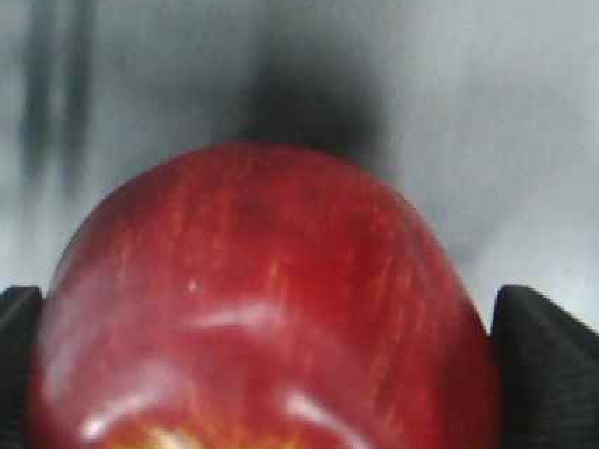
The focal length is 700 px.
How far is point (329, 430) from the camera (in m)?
0.08
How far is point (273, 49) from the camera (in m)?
0.14
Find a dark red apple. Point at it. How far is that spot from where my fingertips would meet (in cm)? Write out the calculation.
Where the fingertips would meet: pixel (269, 340), depth ~ 12.0 cm
Dark red apple: pixel (262, 348), depth ~ 8.4 cm
Ahead = object depth - fingertip depth = 8.4 - 12.0 = -3.6 cm
Right of the fingertips ~ -0.1 cm
Down from the fingertips ~ -0.8 cm
Straight-line distance = sqrt(ahead**2 + right**2 + down**2) = sqrt((-3.6)**2 + (-0.1)**2 + (-0.8)**2) = 3.7 cm
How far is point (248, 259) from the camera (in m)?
0.09
